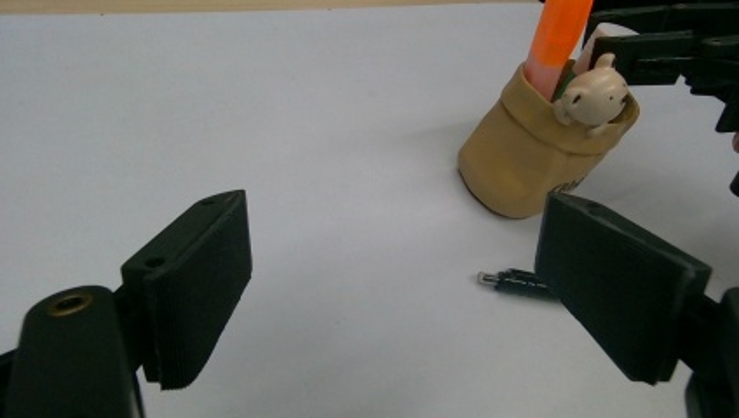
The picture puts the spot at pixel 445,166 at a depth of 0.27 m.
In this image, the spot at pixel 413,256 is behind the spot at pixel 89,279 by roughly 0.04 m.
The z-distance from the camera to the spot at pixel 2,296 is 0.16 m.
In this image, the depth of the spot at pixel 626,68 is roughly 0.18 m.
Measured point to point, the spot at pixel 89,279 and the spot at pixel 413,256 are 0.16 m apart.
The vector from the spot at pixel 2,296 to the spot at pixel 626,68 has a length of 0.30 m.
